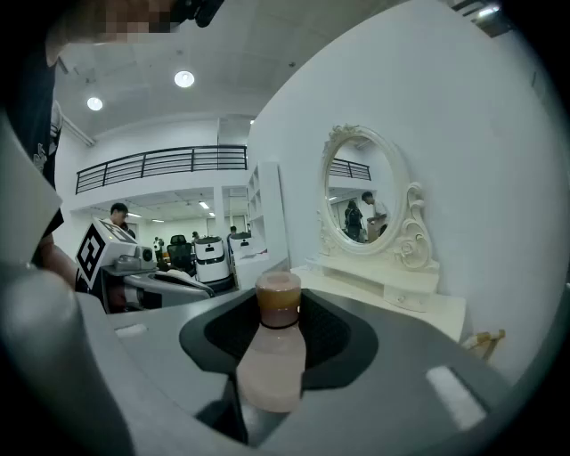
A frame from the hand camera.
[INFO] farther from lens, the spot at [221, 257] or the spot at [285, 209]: the spot at [221, 257]
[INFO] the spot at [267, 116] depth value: 1.83 meters
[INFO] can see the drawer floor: NO
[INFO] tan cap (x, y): [277, 299]
